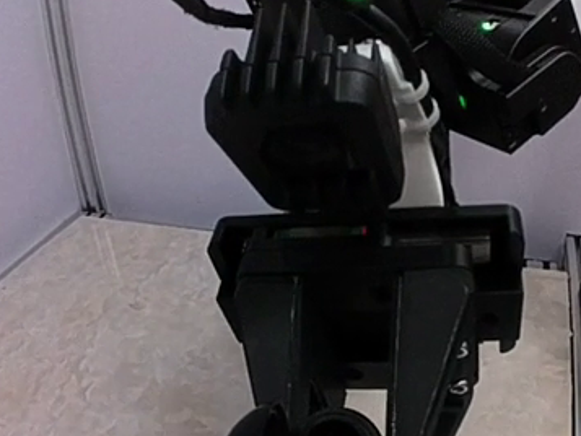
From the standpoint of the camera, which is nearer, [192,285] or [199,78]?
[192,285]

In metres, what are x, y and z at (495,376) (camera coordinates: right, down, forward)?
(0.183, 0.144, 0.483)

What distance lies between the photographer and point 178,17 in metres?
0.75

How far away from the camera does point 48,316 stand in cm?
63.7

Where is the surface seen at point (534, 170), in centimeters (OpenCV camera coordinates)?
(29.8, -6.1, 66.2)

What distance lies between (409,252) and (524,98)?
0.382 feet

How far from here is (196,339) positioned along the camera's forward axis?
578 mm

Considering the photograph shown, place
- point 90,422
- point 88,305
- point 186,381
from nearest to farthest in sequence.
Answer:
1. point 90,422
2. point 186,381
3. point 88,305

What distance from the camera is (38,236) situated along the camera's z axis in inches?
32.66

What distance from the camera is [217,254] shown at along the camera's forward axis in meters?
0.19

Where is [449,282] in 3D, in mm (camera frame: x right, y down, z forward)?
(43, 17, 151)

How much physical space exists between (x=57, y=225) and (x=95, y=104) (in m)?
0.20

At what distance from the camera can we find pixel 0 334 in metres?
0.61

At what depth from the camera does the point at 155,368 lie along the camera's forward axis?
542 mm

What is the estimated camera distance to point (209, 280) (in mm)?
673

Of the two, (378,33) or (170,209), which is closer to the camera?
(378,33)

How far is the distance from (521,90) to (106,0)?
709mm

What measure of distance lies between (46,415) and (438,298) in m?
0.47

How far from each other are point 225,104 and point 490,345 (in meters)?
0.48

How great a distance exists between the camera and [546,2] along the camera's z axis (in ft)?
0.78

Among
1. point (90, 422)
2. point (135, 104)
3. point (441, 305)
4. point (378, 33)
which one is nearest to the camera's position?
point (378, 33)

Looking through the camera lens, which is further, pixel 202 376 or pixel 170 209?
pixel 170 209

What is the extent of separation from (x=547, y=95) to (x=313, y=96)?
0.18 metres
